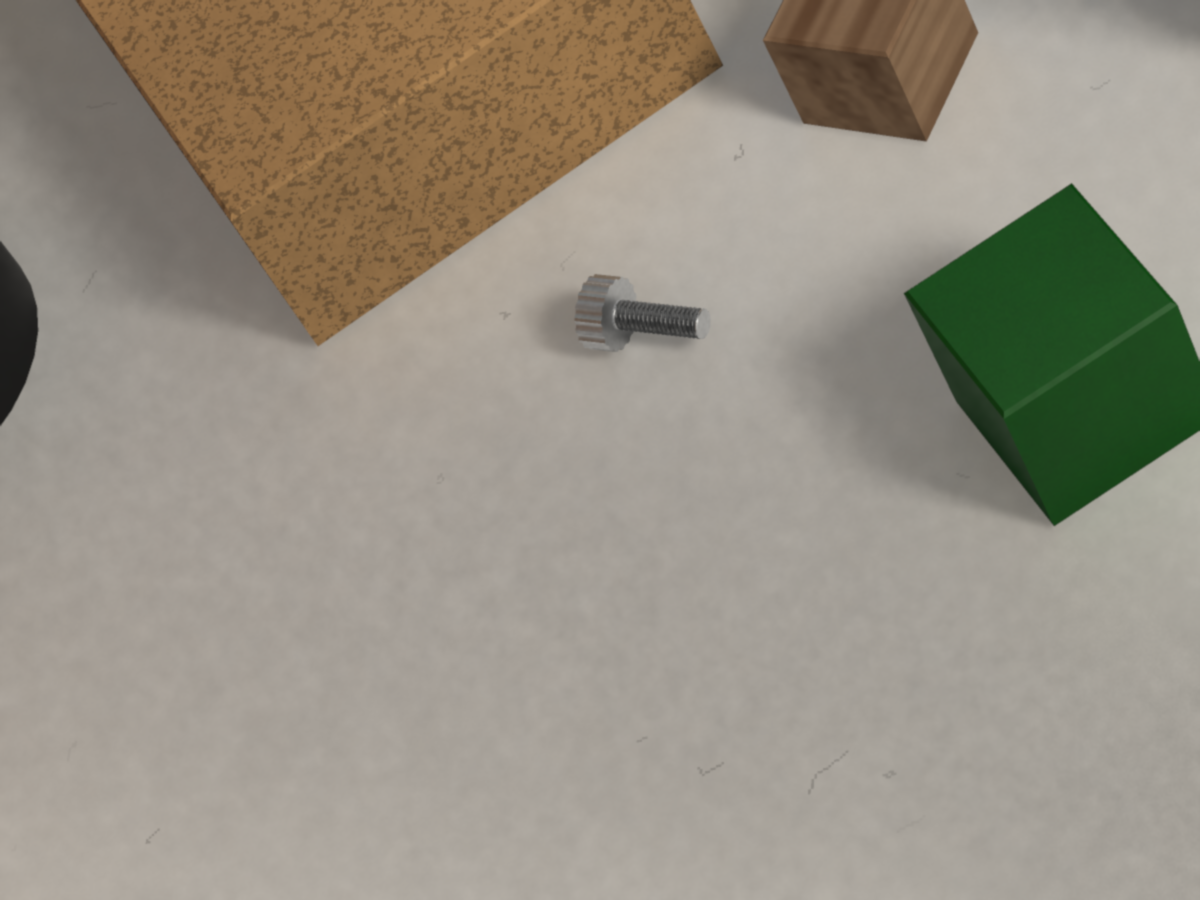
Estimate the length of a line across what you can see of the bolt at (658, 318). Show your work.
Physical span: about 2.6 cm
Opposite edges: (575, 309), (710, 324)
Span in the image = sqrt((710 - 575)^2 + (324 - 309)^2) = 136 px
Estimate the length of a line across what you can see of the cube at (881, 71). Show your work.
Physical span: about 3.6 cm
Opposite edges: (777, 71), (960, 71)
Span in the image = 960 - 777 = 183 px
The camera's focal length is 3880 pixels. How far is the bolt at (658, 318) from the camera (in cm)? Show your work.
Distance from the camera = focal length * physical span / span in the image = 3880 * 2.6 / 136 = 74.2 cm
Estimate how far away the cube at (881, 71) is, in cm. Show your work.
Distance from the camera = focal length * physical span / span in the image = 3880 * 3.6 / 183 = 76.3 cm
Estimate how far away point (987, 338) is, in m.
0.668
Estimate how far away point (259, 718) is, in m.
0.723
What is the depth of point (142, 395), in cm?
78.0
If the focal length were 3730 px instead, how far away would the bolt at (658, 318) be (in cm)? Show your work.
Distance from the camera = focal length * physical span / span in the image = 3730 * 2.6 / 136 = 71.3 cm
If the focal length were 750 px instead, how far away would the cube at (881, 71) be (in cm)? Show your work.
Distance from the camera = focal length * physical span / span in the image = 750 * 3.6 / 183 = 14.8 cm
